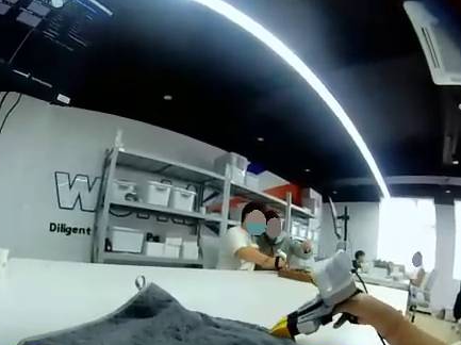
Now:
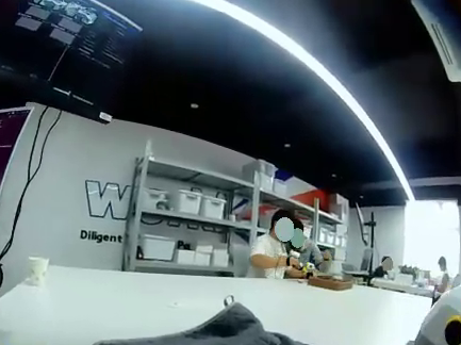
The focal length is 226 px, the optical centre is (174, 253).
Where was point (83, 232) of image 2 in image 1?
[52, 225]
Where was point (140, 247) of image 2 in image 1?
[108, 239]
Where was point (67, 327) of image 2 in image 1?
[18, 317]
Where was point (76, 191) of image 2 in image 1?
[44, 182]
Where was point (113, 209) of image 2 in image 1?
[82, 201]
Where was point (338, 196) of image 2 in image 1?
[311, 190]
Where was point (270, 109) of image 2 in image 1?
[245, 102]
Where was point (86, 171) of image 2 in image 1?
[55, 162]
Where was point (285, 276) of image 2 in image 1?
[256, 268]
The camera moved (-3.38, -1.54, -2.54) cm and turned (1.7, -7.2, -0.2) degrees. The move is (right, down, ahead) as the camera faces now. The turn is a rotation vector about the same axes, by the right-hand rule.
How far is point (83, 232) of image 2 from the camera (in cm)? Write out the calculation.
Match in image 1: (52, 225)
Lens distortion: too large to triangulate
Depth ≈ 259.8 cm
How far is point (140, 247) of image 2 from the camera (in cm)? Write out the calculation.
Match in image 1: (108, 239)
Lens distortion: small
With the camera's turn undone = (108, 239) rotated by (-1.7, 7.2, 0.2) degrees = (138, 246)
Shift in x = 138 - 140 = -2 px, too small to triangulate
Depth ≈ 261.5 cm
